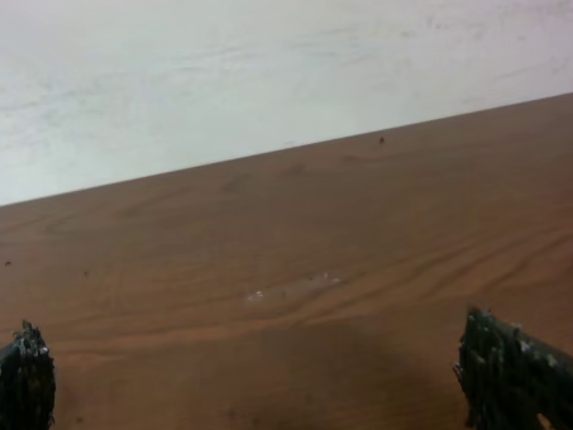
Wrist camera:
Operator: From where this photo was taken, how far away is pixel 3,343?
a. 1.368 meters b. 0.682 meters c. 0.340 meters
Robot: c. 0.340 meters
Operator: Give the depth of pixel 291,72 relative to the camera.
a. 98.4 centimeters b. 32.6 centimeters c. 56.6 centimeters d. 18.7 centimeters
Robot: c. 56.6 centimeters
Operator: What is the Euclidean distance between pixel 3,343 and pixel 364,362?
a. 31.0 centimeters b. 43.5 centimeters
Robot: a. 31.0 centimeters
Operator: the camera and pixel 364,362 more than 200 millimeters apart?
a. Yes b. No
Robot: a. Yes
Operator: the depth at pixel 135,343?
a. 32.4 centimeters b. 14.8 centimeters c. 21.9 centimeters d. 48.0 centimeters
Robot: a. 32.4 centimeters
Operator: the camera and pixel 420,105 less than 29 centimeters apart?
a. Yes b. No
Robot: b. No
